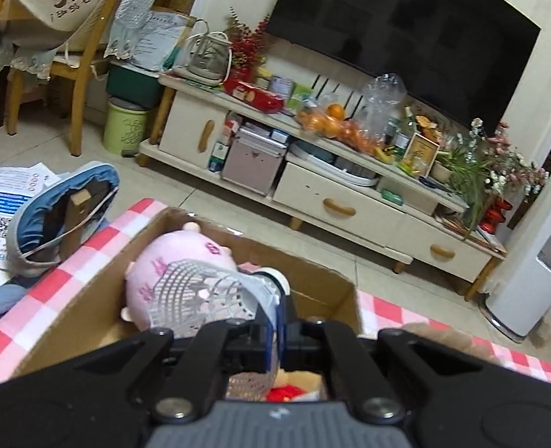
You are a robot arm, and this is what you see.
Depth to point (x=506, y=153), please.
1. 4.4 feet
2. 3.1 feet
1
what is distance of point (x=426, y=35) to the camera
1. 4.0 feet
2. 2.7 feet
1
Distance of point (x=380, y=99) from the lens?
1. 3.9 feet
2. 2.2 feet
1
